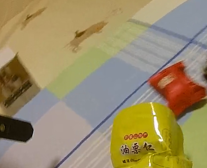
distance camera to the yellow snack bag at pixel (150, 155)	5.0 inches
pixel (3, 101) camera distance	27.6 inches
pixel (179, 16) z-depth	13.8 inches
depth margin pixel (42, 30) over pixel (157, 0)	29.8 inches
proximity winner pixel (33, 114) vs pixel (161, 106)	pixel (161, 106)
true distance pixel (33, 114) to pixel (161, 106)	8.0 inches
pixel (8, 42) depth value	48.6 inches
